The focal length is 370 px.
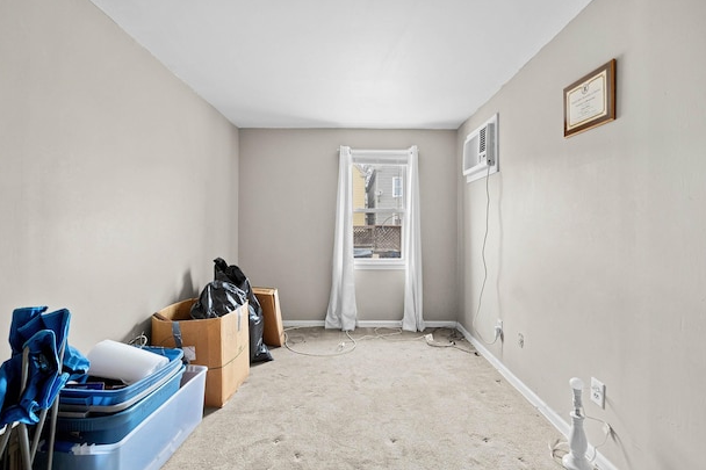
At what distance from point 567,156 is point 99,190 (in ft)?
8.69

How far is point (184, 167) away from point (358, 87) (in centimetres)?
159

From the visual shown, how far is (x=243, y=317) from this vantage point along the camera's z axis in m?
2.84

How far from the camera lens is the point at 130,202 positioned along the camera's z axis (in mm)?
2333

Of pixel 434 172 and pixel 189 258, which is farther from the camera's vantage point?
pixel 434 172

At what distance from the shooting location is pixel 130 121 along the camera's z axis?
2316 millimetres

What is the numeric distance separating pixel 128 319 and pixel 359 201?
2.84m

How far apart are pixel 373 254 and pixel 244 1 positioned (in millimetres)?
3108

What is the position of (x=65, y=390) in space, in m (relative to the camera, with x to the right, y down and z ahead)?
(-1.25, 0.68, 1.62)

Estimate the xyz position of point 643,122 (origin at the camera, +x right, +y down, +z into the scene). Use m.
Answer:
(1.25, -0.48, 1.59)

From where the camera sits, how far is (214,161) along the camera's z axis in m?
3.69

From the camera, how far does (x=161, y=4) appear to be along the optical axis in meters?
1.97

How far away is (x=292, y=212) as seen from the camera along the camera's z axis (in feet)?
14.5

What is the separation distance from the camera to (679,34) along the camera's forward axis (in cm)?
142

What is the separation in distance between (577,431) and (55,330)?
2313mm

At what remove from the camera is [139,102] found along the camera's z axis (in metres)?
2.42

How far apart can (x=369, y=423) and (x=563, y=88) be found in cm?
230

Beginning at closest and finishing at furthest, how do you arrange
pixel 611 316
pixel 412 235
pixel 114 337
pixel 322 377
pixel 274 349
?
pixel 611 316, pixel 114 337, pixel 322 377, pixel 274 349, pixel 412 235

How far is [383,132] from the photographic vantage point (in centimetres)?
441

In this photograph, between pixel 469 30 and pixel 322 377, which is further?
pixel 322 377

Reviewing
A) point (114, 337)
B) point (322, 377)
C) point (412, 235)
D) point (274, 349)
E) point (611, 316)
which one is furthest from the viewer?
point (412, 235)

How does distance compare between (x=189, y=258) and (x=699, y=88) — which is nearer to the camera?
(x=699, y=88)

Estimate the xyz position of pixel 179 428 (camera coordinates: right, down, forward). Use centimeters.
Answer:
(-94, 105, 201)
